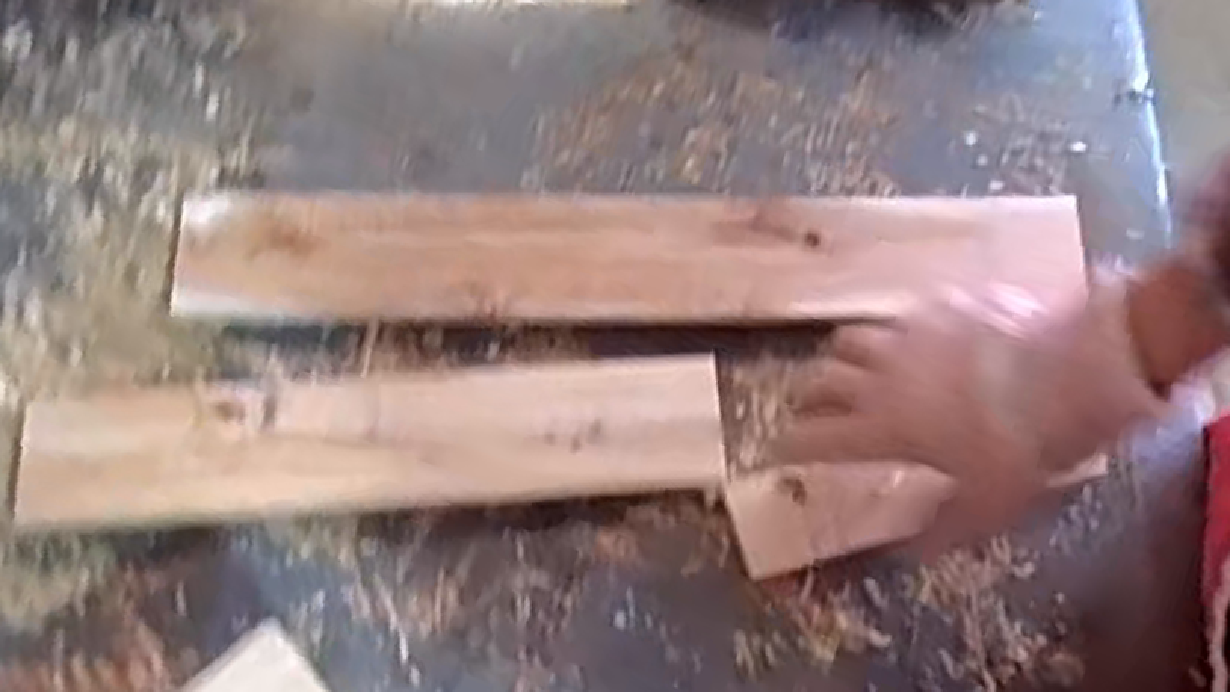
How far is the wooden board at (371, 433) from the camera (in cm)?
60.2
